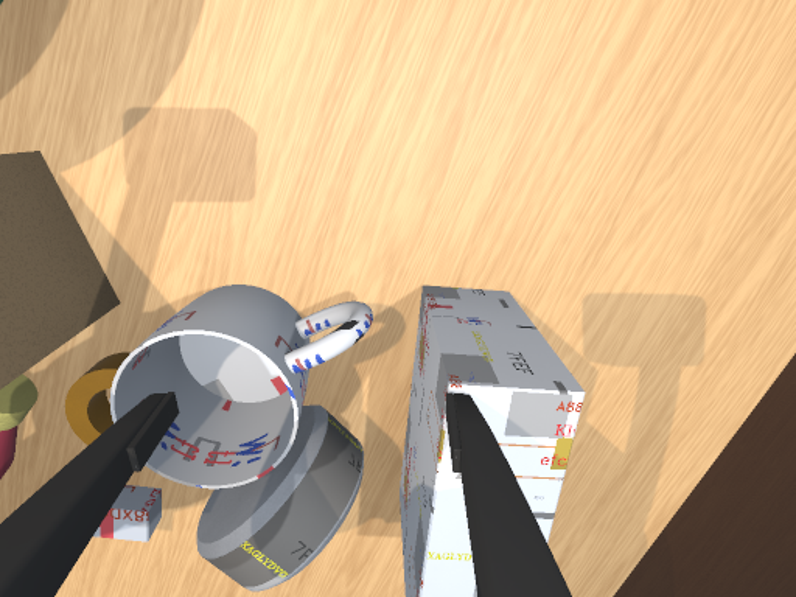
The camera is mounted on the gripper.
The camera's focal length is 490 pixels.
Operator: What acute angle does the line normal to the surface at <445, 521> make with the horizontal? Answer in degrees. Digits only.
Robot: 90
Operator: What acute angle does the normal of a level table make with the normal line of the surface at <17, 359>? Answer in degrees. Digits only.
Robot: 90
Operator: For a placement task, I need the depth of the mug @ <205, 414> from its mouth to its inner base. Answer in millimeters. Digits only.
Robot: 63
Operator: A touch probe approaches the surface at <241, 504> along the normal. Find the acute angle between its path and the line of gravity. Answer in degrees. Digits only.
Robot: 90
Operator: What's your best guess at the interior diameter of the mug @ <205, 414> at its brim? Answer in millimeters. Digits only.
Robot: 73
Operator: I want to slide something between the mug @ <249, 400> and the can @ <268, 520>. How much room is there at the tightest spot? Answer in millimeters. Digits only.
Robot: 4
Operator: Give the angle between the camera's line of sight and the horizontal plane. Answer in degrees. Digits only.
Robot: 70
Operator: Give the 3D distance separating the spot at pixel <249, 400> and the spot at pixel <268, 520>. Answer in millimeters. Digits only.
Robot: 85
